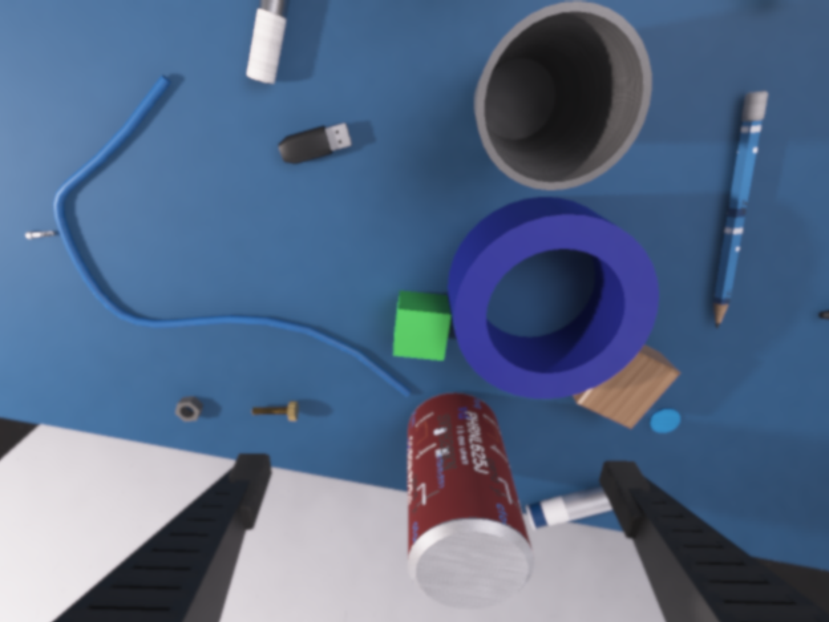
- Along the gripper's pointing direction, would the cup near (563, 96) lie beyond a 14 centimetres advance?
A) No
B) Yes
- B
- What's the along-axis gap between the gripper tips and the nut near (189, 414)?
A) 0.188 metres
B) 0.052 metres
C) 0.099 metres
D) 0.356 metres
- A
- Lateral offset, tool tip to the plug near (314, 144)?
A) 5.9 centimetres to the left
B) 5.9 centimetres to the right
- A
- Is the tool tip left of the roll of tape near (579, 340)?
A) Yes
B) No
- A
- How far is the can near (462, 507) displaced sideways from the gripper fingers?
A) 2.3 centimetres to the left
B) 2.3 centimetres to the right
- B
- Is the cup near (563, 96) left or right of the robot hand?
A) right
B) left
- A
